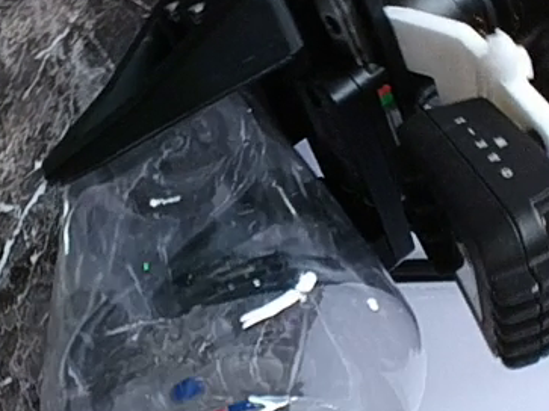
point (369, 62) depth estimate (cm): 13.5
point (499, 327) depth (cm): 8.2
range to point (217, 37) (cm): 11.9
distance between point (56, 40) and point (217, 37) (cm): 32.5
